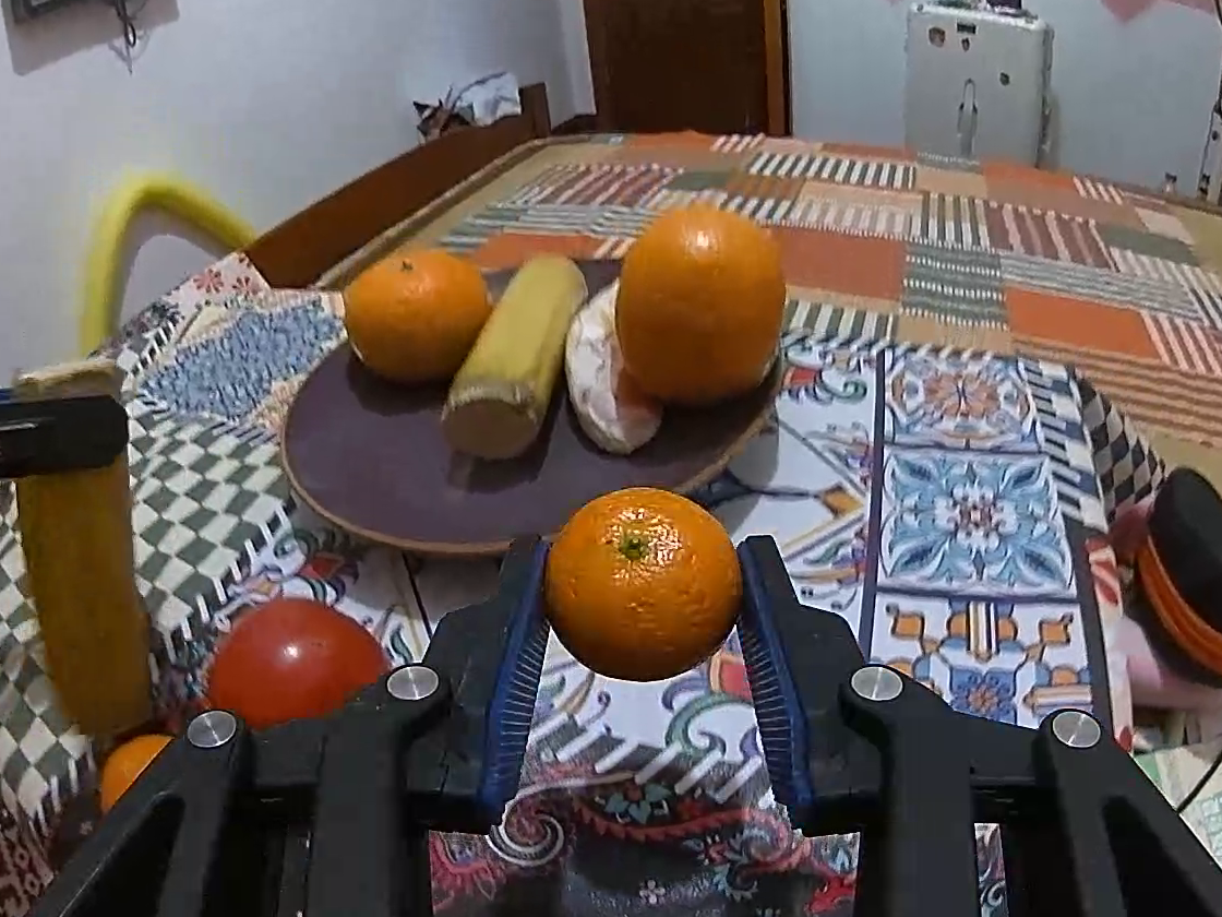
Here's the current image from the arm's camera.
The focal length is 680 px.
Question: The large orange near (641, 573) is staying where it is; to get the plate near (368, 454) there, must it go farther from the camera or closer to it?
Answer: closer

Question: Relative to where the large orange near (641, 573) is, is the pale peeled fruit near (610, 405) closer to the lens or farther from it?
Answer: farther

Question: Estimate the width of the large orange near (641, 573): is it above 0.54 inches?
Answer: yes

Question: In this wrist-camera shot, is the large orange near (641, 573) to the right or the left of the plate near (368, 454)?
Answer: right

